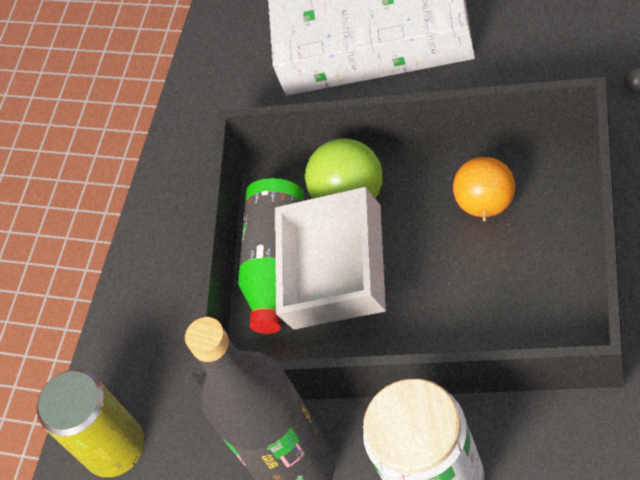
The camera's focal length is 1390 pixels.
I need to know if the jar seen at 420,434 is closer than 0.5 m to the camera. True or false? False.
Checking: how far is point 224,289 from my camera right now in m? 1.42 m.
the depth at point 478,158 in m? 1.39 m.
Pick the farther one: the tray seen at 329,259 or the bottle seen at 258,409. The tray.
What's the camera's distance to point 11,386 in m? 2.36 m.
I need to know which is nearer the camera, point 346,18 or point 74,266. Point 346,18.
